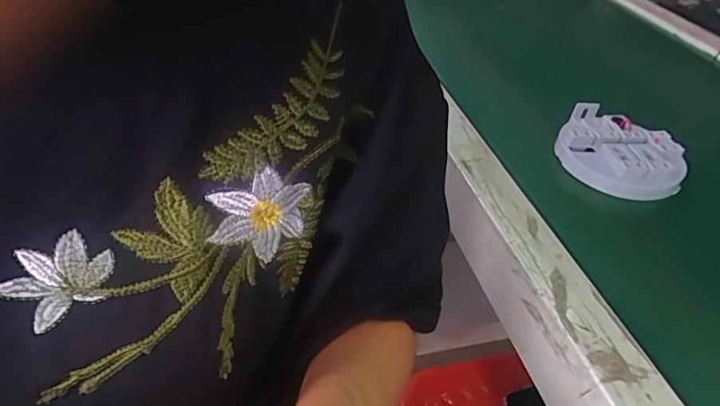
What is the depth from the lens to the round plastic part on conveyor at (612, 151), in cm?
41.1
